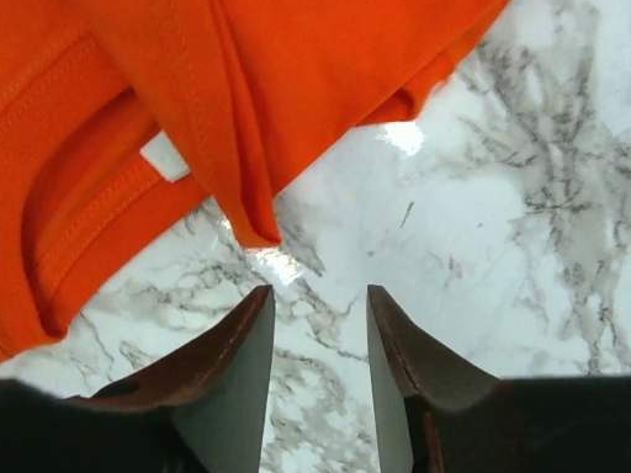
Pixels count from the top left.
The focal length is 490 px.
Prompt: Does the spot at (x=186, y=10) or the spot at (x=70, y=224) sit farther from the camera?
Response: the spot at (x=70, y=224)

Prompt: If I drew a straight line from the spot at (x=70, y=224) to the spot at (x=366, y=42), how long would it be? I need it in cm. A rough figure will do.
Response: 14 centimeters

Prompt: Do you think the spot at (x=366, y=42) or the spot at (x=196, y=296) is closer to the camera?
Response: the spot at (x=366, y=42)

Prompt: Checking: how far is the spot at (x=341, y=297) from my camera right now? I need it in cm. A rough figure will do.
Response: 24 centimeters

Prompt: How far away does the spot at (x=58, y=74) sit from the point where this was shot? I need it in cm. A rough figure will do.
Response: 17 centimeters

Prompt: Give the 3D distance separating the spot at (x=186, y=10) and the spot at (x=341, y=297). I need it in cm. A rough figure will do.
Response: 14 centimeters

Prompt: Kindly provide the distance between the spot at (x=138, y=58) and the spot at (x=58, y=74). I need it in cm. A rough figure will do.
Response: 3 centimeters

